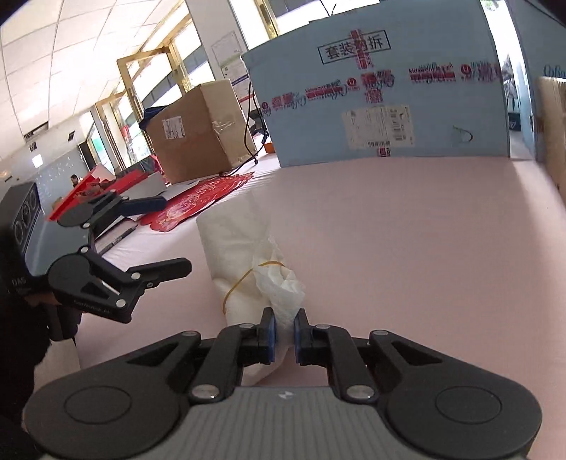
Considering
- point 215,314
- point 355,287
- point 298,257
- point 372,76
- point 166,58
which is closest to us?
point 355,287

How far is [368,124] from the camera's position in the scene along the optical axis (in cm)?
41.0

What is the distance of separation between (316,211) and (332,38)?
1.044 feet

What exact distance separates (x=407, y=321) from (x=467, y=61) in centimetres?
38.7

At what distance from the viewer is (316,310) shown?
0.191 metres

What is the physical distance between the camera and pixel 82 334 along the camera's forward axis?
0.869 feet

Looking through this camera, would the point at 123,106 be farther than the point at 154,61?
Yes

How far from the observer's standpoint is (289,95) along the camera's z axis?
0.455 metres

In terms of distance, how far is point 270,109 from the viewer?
49.8cm

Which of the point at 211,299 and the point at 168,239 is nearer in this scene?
the point at 211,299

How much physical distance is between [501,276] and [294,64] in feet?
1.557

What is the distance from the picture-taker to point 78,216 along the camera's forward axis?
212 millimetres

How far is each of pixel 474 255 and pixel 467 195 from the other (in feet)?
0.371

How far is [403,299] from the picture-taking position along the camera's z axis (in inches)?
6.68

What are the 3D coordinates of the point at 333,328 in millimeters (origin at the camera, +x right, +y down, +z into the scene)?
(19, 30, 98)

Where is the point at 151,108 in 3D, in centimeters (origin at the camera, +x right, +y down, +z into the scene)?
(-51.0, -54.7, 81.8)

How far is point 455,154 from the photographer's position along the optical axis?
0.345m

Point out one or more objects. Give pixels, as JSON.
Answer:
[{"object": "bag", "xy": [230, 240]}, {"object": "band", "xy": [240, 280]}, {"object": "red paper cut-out", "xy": [198, 201]}]
